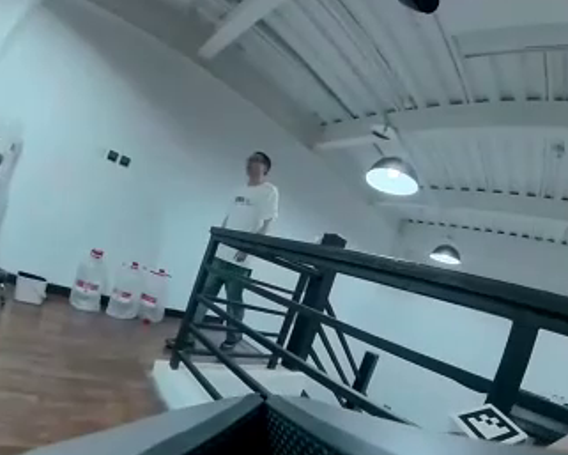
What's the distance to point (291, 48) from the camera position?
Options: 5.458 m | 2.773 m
2.773 m

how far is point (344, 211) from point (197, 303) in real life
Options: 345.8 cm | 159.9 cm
345.8 cm

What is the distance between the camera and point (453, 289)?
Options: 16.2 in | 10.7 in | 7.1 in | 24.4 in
24.4 in

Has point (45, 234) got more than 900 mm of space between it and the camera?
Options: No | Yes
Yes

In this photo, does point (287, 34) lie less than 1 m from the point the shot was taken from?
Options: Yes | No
No

